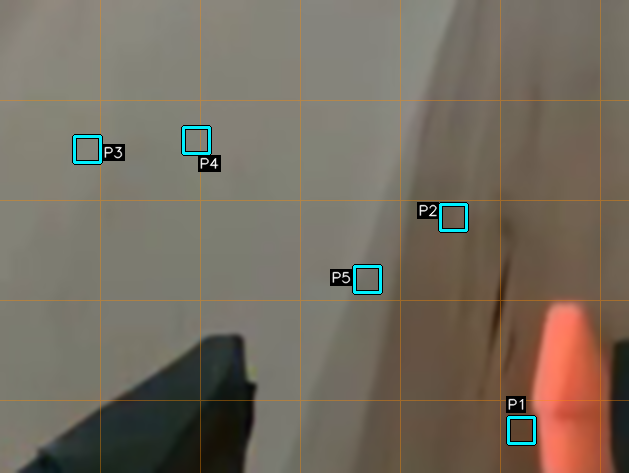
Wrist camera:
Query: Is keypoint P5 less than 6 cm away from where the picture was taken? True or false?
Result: False.
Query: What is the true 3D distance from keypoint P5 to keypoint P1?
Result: Around 3.2 cm.
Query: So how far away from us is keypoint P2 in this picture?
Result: Around 14.3 cm.
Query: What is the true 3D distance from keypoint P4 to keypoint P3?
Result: Around 1.7 cm.
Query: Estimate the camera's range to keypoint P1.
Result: Around 14.0 cm.
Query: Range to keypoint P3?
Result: Around 14.8 cm.
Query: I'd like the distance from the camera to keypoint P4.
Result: Around 14.6 cm.
